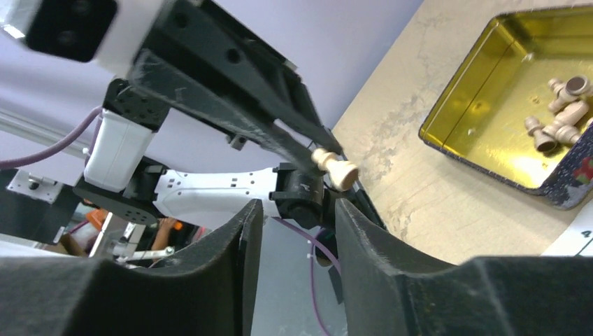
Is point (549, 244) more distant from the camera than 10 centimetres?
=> Yes
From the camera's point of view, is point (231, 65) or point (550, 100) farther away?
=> Point (550, 100)
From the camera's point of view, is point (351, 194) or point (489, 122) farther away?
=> Point (351, 194)
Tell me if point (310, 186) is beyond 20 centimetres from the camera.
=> Yes
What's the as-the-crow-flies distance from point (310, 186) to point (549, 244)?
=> 27.8 centimetres
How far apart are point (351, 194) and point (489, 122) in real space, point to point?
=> 24.1 centimetres
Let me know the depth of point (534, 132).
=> 30.5 centimetres
